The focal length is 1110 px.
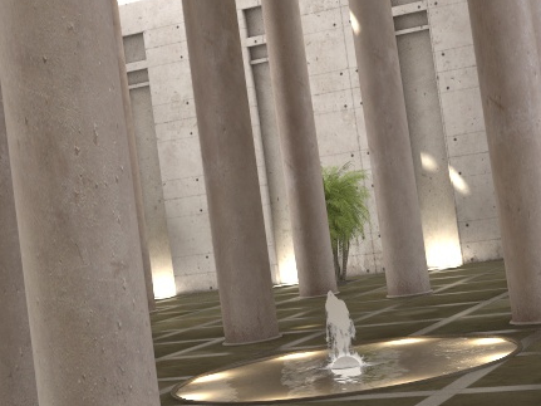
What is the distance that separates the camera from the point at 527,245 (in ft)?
45.4

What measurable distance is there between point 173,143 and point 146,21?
3.50 m

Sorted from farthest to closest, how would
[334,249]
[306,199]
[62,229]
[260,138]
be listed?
[260,138] > [334,249] > [306,199] > [62,229]

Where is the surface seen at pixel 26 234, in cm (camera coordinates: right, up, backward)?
(-161, -20, -751)

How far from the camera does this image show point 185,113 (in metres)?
30.6

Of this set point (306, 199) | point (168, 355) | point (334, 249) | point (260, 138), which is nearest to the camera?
point (168, 355)

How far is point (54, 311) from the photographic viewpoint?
740cm

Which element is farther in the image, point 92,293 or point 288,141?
point 288,141

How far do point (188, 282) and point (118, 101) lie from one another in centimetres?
2328

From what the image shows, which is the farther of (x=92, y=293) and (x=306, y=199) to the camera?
(x=306, y=199)

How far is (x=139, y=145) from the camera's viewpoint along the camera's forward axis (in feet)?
104

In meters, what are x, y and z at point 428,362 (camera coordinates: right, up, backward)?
(1.69, -1.70, -11.90)

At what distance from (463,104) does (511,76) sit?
13114 mm

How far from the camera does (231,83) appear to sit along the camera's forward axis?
644 inches

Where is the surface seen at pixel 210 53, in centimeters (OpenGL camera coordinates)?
(-88, 219, -1633)

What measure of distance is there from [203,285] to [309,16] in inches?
308

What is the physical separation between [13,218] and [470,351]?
5.11m

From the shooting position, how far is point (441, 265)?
2754 centimetres

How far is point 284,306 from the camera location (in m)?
22.1

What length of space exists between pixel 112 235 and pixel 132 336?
0.68 meters

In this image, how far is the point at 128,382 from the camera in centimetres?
745

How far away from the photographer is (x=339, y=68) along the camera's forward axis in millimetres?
28346
